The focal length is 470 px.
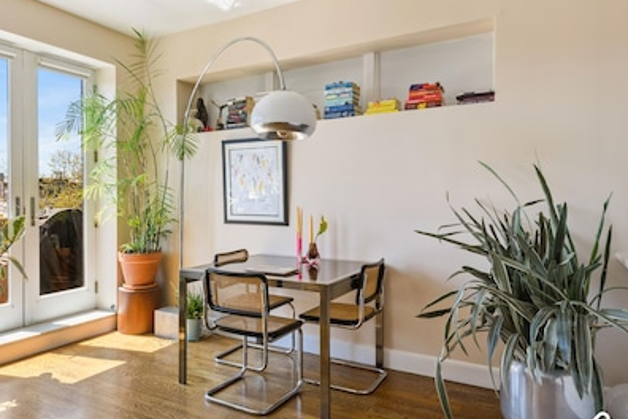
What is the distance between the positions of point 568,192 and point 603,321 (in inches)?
32.2

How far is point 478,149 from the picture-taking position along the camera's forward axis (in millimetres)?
3267

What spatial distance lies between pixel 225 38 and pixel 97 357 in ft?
9.44

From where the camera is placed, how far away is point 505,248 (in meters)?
2.80

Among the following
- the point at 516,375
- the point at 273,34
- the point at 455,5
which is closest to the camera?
the point at 516,375

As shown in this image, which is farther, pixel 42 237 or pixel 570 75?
pixel 42 237

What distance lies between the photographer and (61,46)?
3701 mm

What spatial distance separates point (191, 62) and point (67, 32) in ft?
3.60

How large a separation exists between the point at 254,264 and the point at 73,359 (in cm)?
161

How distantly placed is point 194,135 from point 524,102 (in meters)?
2.68

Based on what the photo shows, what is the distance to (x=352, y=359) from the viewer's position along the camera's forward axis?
369 cm

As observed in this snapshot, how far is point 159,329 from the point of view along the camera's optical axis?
412 centimetres

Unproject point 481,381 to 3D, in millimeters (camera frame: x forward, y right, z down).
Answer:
(3292, 1051, 1110)

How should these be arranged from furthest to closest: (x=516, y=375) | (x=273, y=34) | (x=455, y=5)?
(x=273, y=34)
(x=455, y=5)
(x=516, y=375)

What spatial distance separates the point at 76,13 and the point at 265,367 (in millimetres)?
3319

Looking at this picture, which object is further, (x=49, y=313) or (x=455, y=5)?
(x=49, y=313)

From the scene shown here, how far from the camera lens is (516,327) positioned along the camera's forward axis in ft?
8.59

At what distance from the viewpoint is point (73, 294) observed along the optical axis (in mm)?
4160

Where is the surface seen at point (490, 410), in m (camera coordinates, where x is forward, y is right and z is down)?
(2.96, 1.00, 1.16)

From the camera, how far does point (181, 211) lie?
4.12 meters

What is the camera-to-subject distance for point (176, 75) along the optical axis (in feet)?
14.2

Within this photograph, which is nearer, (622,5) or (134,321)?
(622,5)

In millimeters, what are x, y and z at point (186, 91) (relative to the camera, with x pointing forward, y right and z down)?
(4425, -1256, -1152)
